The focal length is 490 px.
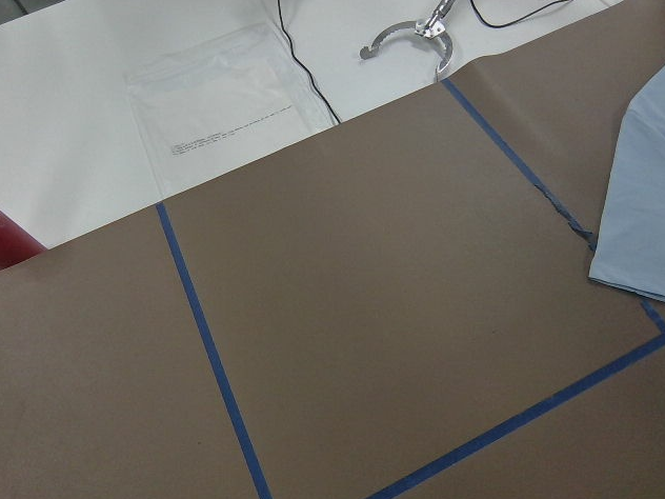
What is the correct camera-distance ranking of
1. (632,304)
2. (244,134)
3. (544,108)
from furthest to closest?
(244,134)
(544,108)
(632,304)

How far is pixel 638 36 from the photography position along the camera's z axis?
0.66m

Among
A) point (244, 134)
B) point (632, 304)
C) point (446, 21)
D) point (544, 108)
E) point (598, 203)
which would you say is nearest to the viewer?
point (632, 304)

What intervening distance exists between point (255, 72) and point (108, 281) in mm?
469

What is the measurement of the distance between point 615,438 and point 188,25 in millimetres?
931

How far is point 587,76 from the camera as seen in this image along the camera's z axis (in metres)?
0.63

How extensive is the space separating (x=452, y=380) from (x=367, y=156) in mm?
285

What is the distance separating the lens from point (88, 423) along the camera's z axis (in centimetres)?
47.5

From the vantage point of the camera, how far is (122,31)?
0.94 meters

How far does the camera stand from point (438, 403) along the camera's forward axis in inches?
17.81

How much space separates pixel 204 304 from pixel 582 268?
397mm

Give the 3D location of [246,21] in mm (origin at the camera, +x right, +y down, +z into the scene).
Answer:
(-160, -426, 918)

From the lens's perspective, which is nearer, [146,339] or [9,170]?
[146,339]

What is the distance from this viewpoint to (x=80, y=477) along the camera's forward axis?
0.45 m

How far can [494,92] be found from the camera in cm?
63.2

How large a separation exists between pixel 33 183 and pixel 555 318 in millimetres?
773

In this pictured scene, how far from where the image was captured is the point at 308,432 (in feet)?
1.48

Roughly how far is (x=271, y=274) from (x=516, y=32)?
628 millimetres

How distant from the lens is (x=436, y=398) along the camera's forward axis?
455mm

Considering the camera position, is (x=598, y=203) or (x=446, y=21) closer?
(x=598, y=203)

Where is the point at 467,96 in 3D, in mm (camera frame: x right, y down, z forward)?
(175, -198, 634)

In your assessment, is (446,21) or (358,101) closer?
(358,101)

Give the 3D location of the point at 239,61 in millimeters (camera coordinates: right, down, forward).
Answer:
(-164, -331, 865)
